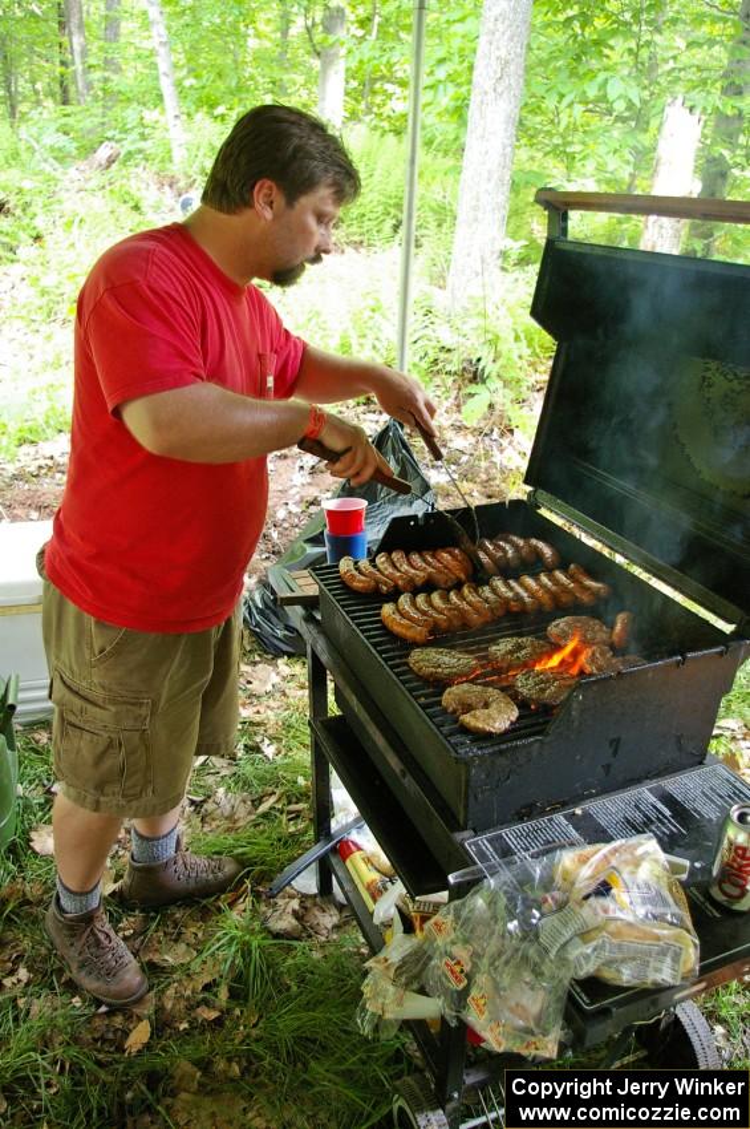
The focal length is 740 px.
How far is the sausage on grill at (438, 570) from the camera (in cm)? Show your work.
Edges: (440, 548), (440, 588)
True size ~ 12.7 cm
Apparent size = 588 - 548 = 40 px
Distance = focal length * true size / apparent size = 740 * 12.7 / 40 = 234.9 cm
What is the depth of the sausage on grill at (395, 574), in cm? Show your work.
Edges: (391, 552), (403, 592)
True size ~ 12.8 cm
Apparent size = sqrt((403 - 391)**2 + (592 - 552)**2) = 42 px
Distance = focal length * true size / apparent size = 740 * 12.8 / 42 = 225.5 cm
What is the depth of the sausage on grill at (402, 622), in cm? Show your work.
Edges: (381, 608), (429, 641)
True size ~ 16.1 cm
Apparent size = sqrt((429 - 381)**2 + (641 - 608)**2) = 58 px
Distance = focal length * true size / apparent size = 740 * 16.1 / 58 = 205.4 cm
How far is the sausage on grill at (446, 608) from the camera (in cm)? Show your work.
Edges: (446, 591), (446, 633)
True size ~ 12.2 cm
Apparent size = 633 - 591 = 42 px
Distance = focal length * true size / apparent size = 740 * 12.2 / 42 = 215.0 cm
